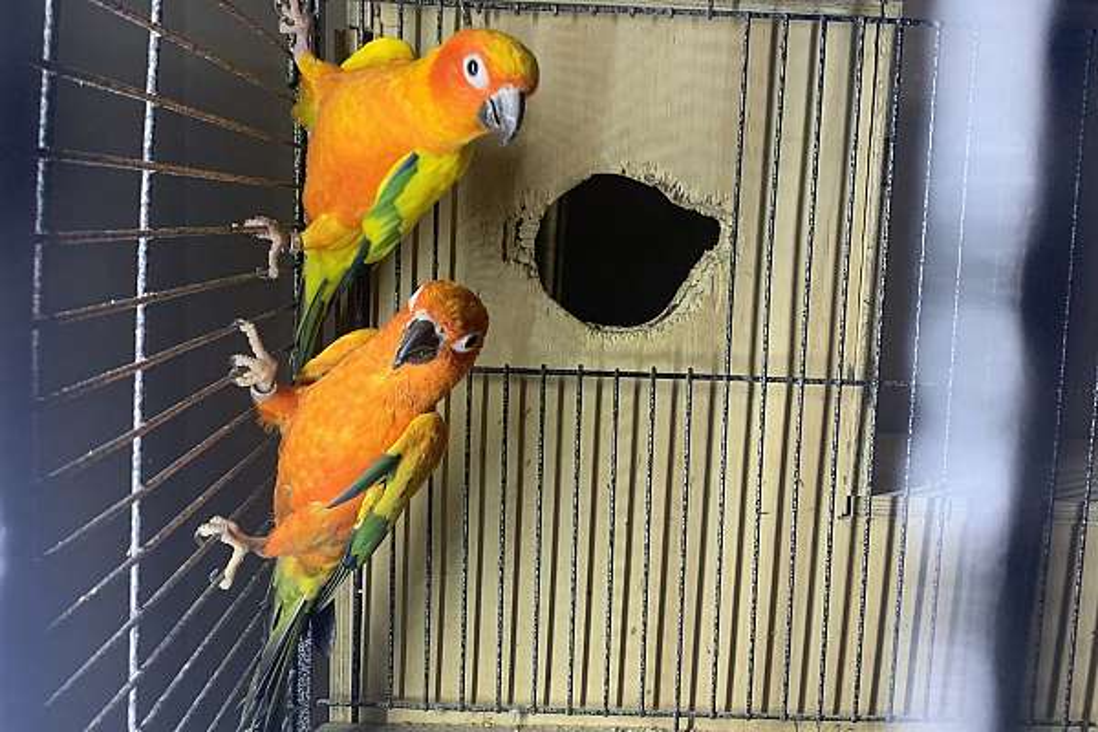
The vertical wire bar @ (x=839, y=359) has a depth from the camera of 112.2 cm.
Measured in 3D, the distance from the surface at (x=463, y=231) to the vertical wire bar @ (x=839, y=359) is 23.5 cm.
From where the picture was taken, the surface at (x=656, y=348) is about 112.0 cm away.
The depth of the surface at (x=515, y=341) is 111.7 cm.
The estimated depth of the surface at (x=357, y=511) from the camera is 95.4 cm.
